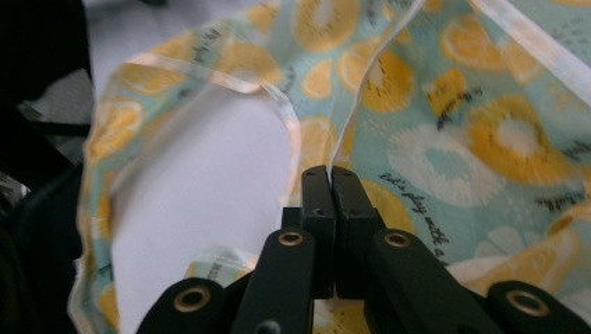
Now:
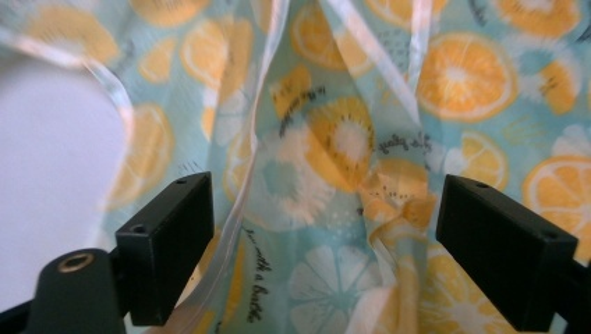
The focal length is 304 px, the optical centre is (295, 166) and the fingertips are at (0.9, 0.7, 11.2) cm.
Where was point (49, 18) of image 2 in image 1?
[233, 54]
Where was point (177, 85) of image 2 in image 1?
[339, 99]
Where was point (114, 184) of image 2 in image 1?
[290, 183]
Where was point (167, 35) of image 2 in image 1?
[323, 59]
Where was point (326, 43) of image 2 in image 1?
[479, 48]
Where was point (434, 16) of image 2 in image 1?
out of view
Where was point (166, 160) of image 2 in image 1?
[336, 160]
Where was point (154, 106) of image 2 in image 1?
[320, 118]
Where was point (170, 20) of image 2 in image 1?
[324, 46]
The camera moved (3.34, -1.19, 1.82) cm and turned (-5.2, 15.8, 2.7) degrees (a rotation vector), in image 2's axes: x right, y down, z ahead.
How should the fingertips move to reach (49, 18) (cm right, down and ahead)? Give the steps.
Same point in image 1: (233, 54)
Lens distortion: small
Without the rotation = (233, 54) rotated by (5.2, -15.8, -2.7) degrees = (126, 13)
Shift in x = 126 − 49 = 77 px
Pixels from centre = 126 − 295 = -169 px
Depth = (focal length × move right − pixels from centre × move ahead) ÷ shift = (304 × 3.34 − (-169) × 1.82) ÷ 77 = (1015.36 − (-307.58)) ÷ 77 = 1322.94 ÷ 77 = 17.2 cm
Right of the camera = (x − centre x) × depth ÷ focal length = (49 − 295) × 17.2 ÷ 304 = -13.9 cm
Down from the camera = (y − centre y) × depth ÷ focal length = (18 − 166) × 17.2 ÷ 304 = -8.4 cm
Offset = (right, down, depth) − fingertips = (-13.9, -8.4, 17.2) − (0.9, 0.7, 11.2) = (-14.8, -9.1, 6.0) cm
Between the fingers? no
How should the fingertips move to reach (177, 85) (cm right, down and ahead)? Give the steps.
Same point in image 1: (339, 99)
Lens distortion: small
Without the rotation = (339, 99) rotated by (5.2, -15.8, -2.7) degrees = (251, 69)
Shift in x = 251 − 177 = 74 px
Pixels from centre = 251 − 295 = -44 px
Depth = (focal length × move right − pixels from centre × move ahead) ÷ shift = (304 × 3.34 − (-44) × 1.82) ÷ 74 = (1015.36 − (-80.08)) ÷ 74 = 1095.44 ÷ 74 = 14.8 cm
Right of the camera = (x − centre x) × depth ÷ focal length = (177 − 295) × 14.8 ÷ 304 = -5.7 cm
Down from the camera = (y − centre y) × depth ÷ focal length = (85 − 166) × 14.8 ÷ 304 = -3.9 cm
Offset = (right, down, depth) − fingertips = (-5.7, -3.9, 14.8) − (0.9, 0.7, 11.2) = (-6.6, -4.6, 3.6) cm
Between the fingers? no
